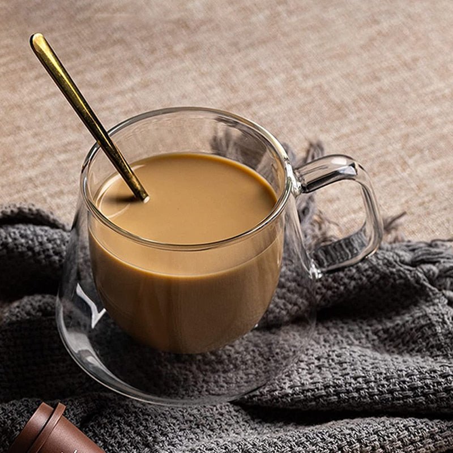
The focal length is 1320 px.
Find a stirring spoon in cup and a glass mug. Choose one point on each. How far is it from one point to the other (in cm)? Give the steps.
Stirring spoon in cup: at (85, 112), depth ≈ 46.7 cm
Glass mug: at (190, 297), depth ≈ 47.9 cm
Gap in the image plane ≈ 7.5 cm
Depth gap = 47.9 − 46.7 = 1.2 cm
Total distance = √(gap in the image plane² + depth gap²) = √(7.5² + 1.2²) = 7.6 cm
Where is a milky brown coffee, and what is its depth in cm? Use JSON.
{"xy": [179, 270], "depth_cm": 46.9}
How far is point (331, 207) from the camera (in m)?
0.615
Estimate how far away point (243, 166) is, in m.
0.504
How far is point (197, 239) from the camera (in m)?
0.475
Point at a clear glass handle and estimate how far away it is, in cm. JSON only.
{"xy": [372, 218], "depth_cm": 52.9}
